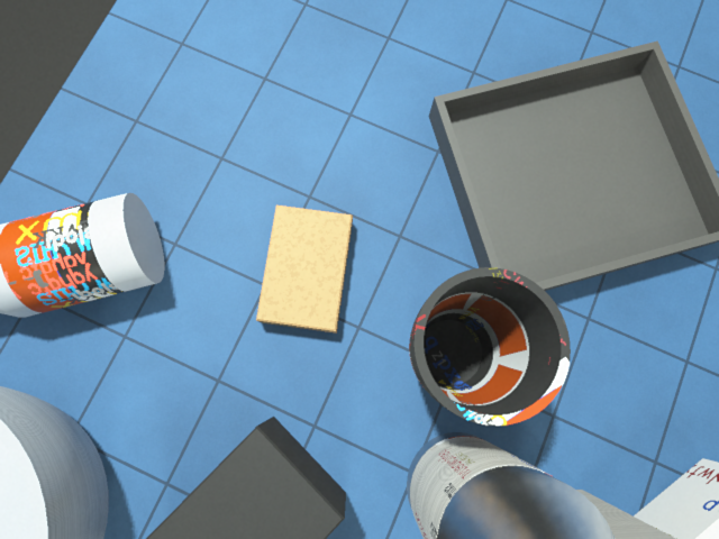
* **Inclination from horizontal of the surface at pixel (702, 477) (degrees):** 90
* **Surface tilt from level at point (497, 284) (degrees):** 88
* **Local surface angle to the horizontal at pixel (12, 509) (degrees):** 0
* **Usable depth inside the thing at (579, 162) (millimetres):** 16
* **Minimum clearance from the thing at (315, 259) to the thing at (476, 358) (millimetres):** 36
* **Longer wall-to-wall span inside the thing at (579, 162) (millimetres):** 116
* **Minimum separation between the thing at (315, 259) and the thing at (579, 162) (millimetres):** 57
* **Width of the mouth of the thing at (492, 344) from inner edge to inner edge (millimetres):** 47
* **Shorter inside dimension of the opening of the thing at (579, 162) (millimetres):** 101
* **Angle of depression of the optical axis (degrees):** 79
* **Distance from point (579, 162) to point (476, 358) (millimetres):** 119
